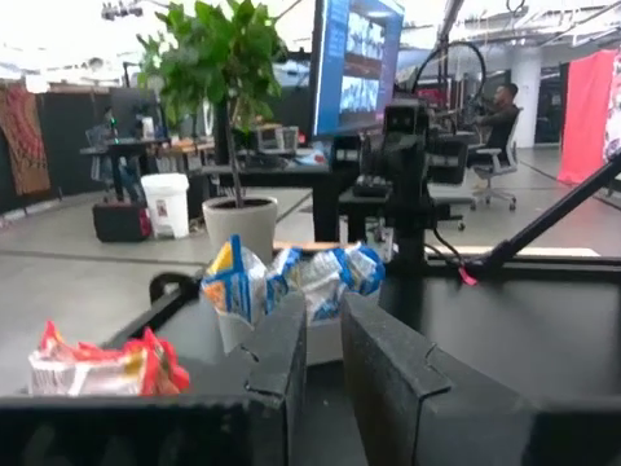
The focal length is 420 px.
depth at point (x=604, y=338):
0.528 meters
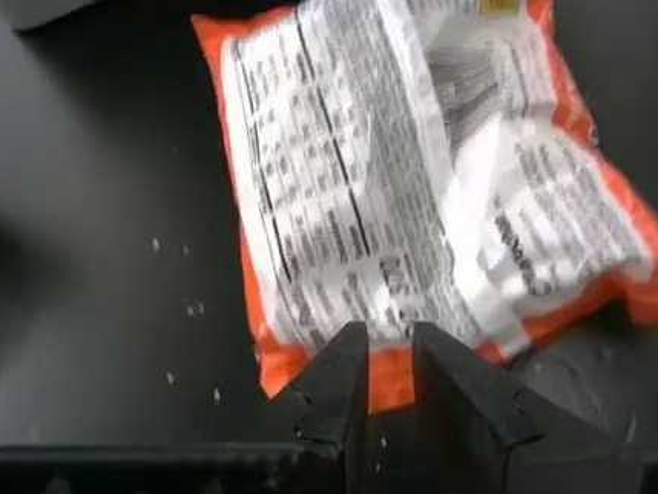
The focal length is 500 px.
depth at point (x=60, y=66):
0.239 meters
